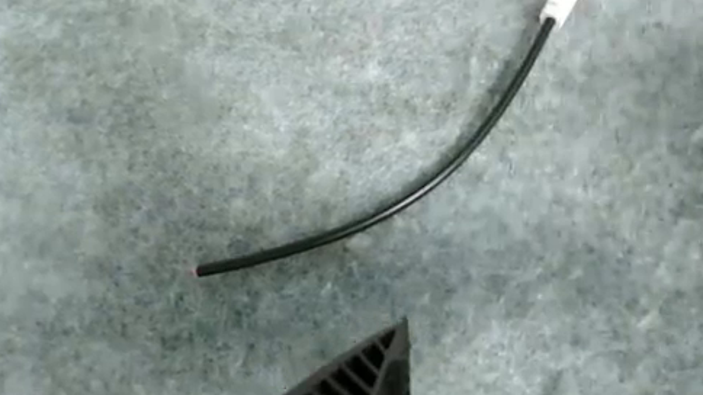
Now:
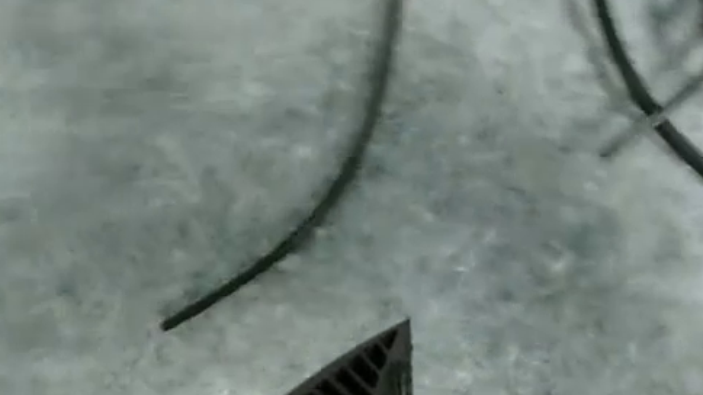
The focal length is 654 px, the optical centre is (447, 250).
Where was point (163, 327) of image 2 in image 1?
[196, 273]
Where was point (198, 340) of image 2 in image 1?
[226, 298]
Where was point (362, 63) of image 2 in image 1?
[493, 77]
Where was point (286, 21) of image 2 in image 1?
[426, 18]
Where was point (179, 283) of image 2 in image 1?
[228, 233]
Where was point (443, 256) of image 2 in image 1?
[520, 280]
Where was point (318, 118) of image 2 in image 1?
[433, 114]
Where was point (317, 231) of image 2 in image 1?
[395, 220]
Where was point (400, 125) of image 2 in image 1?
[509, 142]
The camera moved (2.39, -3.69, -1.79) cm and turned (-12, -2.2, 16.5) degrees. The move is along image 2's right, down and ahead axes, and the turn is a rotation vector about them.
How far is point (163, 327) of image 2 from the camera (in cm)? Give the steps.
In image 1: (196, 273)
Lens distortion: small
Without the rotation = (196, 273) rotated by (12, 2.2, -16.5) degrees = (220, 204)
Disparity in y = 204 - 327 = -123 px
Pixels from centre = 204 - 250 = -46 px
Depth = (focal length × move down - pixels from centre × move ahead) / disparity = (654 × (-3.69) - (-46) × (-1.79)) / (-123) = (-2413.26 - 82.34) / (-123) = -2495.6 / (-123) = 20.3 cm
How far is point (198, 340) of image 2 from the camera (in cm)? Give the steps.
In image 1: (226, 298)
Lens distortion: small
Without the rotation = (226, 298) rotated by (12, 2.2, -16.5) degrees = (257, 219)
Disparity in y = 219 - 340 = -121 px
Pixels from centre = 219 - 250 = -31 px
Depth = (focal length × move down - pixels from centre × move ahead) / disparity = (654 × (-3.69) - (-31) × (-1.79)) / (-121) = (-2413.26 - 55.49) / (-121) = -2468.75 / (-121) = 20.4 cm
